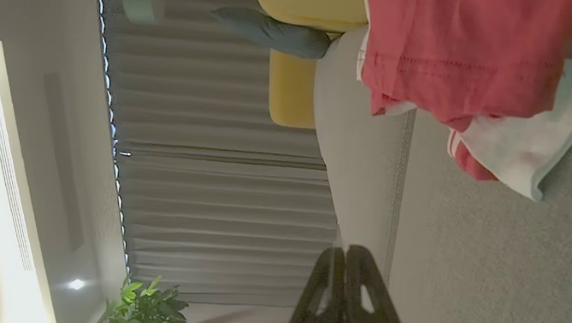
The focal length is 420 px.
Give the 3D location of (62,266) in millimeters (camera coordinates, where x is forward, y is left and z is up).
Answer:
(3702, 1870, -888)

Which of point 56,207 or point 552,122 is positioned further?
point 56,207

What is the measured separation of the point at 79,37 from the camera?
3.819 m

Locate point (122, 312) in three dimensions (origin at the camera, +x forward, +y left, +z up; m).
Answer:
(3.554, 1.358, -1.257)

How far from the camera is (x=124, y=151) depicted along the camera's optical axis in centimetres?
408.0

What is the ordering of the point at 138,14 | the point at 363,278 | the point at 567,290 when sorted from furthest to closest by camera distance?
the point at 138,14 > the point at 567,290 > the point at 363,278

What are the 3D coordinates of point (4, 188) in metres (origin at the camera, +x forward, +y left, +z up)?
(3.020, 1.852, -0.195)

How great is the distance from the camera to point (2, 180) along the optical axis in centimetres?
299.3

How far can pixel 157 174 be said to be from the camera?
4116mm

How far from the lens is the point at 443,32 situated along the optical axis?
175 mm

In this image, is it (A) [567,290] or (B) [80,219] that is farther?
(B) [80,219]

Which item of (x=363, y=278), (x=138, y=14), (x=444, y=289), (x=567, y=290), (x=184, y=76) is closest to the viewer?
(x=363, y=278)

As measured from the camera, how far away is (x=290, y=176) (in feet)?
13.250

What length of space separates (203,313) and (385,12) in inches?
172.92

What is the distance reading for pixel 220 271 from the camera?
4.321 metres

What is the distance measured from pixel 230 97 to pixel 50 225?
179.2 cm

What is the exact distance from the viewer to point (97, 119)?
396.5 centimetres

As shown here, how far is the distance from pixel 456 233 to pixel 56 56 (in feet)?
13.124

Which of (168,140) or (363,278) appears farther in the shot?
(168,140)

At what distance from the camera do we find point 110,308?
3.692 m

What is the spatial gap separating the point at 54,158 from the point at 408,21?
12.870 feet

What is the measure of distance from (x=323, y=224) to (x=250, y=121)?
1.188m

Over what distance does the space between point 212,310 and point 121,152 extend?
1739mm
